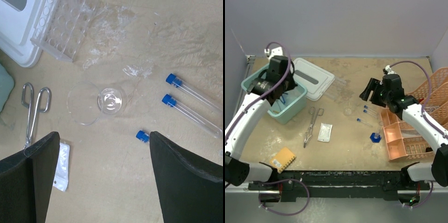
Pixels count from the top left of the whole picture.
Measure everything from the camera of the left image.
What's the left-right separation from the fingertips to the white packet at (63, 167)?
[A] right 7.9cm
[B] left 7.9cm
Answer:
B
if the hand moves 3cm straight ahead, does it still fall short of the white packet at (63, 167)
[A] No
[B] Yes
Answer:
B
